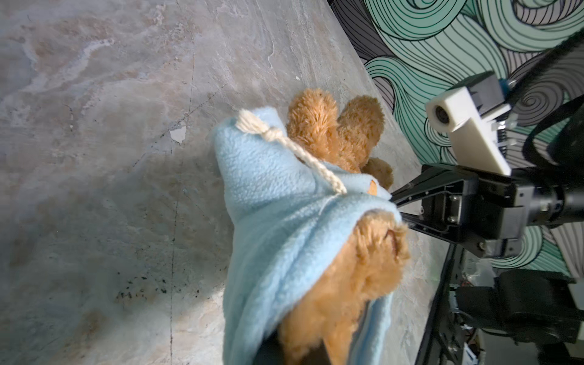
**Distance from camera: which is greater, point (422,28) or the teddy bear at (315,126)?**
Point (422,28), I'd say.

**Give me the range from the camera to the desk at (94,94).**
Somewhere near 18.6 cm.

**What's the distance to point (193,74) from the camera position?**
Its depth is about 25.3 cm.

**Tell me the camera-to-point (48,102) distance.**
16.6 cm.

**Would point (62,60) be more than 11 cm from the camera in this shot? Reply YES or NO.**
YES.

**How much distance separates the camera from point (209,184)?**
The depth is 21.7 cm.

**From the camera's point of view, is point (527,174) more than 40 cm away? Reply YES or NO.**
NO.

